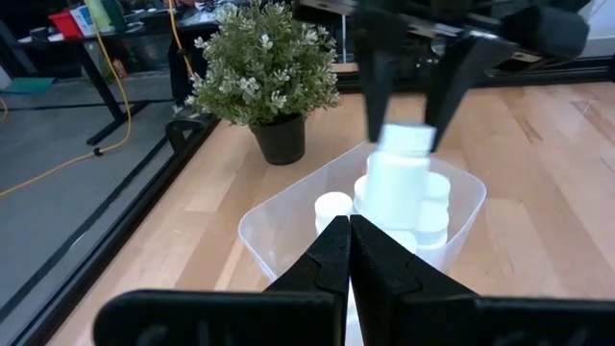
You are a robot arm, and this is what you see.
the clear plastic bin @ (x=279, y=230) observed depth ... 335 millimeters.
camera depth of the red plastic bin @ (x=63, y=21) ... 1839 millimeters.
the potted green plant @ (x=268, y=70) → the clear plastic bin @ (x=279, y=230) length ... 180 millimeters.
